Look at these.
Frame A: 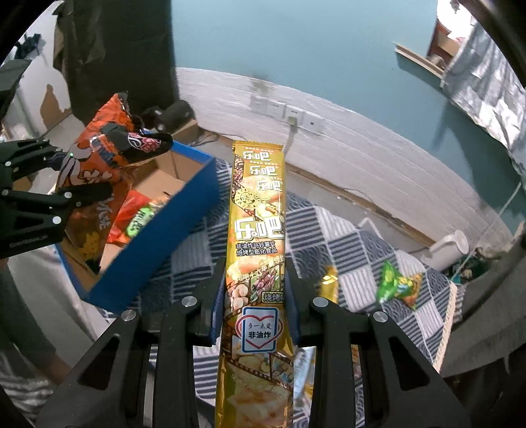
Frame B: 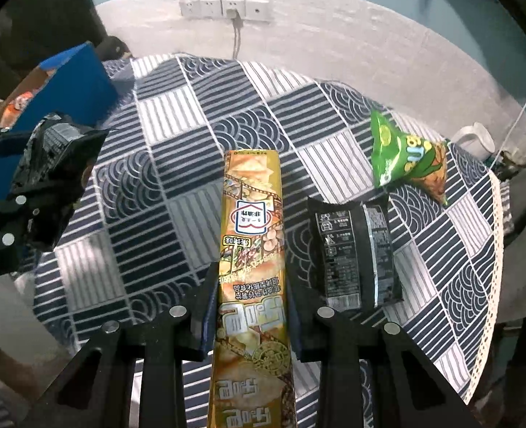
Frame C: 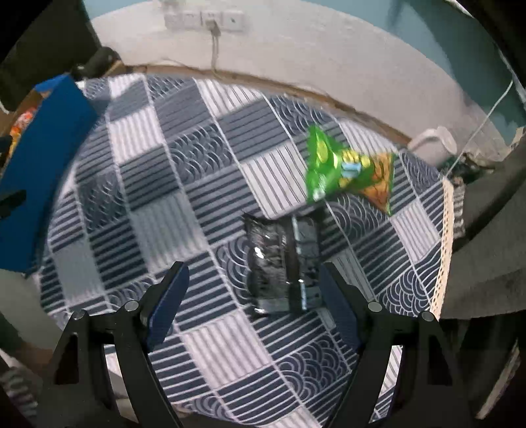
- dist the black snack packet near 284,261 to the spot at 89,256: 0.234 m
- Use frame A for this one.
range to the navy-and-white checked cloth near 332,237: 0.372 m
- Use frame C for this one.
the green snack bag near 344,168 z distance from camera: 0.179 m
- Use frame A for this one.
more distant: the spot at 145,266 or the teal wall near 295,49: the teal wall near 295,49
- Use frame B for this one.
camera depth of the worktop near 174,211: 0.206 m
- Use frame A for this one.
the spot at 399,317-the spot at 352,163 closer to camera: the spot at 399,317
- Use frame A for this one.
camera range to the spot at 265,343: 0.083 m
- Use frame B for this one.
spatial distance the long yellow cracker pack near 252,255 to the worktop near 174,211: 0.127 m
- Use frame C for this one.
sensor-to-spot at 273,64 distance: 0.612 m
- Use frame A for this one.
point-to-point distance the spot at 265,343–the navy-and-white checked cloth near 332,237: 0.324 m
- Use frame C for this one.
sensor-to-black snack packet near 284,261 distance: 0.189 m
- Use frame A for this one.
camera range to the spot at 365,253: 0.354 m
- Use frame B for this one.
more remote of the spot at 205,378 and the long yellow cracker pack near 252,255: the spot at 205,378
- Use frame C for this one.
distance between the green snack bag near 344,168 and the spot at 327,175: 0.019 m
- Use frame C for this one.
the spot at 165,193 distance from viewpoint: 0.222 m
